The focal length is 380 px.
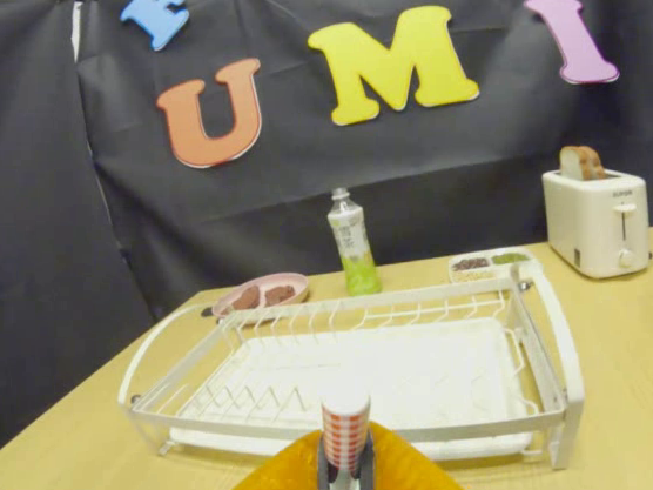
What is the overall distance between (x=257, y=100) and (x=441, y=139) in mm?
441

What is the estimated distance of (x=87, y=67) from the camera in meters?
0.841

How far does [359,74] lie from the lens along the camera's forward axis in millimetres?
791

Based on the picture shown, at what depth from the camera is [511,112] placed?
0.728 m

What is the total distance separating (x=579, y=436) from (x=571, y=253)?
1.390ft

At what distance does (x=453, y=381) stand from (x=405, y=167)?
0.597 metres

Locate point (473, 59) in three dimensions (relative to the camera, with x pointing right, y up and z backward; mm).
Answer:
(326, 502, -724)

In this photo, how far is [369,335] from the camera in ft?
1.604

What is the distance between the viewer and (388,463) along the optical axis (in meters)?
0.101

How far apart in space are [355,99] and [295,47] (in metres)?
0.221

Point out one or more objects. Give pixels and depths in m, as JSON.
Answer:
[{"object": "white dish rack", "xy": [348, 369], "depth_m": 0.417}, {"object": "toaster", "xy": [597, 220], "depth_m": 0.447}, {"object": "spoon", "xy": [345, 427], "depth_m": 0.097}]

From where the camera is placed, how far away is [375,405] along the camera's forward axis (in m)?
0.334

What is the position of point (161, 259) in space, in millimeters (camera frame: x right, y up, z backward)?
(-458, -35, -983)

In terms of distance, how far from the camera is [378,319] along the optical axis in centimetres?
54.2

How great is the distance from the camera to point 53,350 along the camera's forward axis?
2.274 feet

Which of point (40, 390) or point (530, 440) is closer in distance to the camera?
point (530, 440)

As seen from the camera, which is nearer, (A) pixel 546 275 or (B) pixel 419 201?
(A) pixel 546 275
